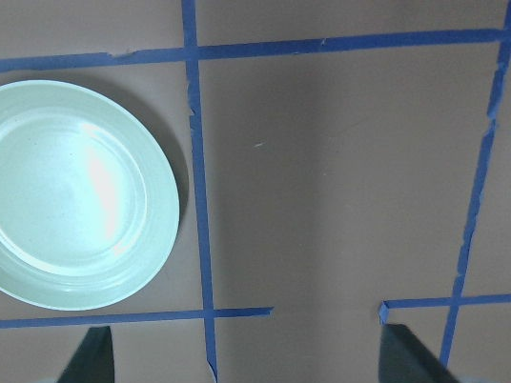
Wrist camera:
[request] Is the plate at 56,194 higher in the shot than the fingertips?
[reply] yes
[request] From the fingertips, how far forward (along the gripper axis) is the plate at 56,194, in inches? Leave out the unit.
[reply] 8.8
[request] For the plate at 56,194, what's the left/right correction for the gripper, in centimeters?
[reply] 14.9 to the left
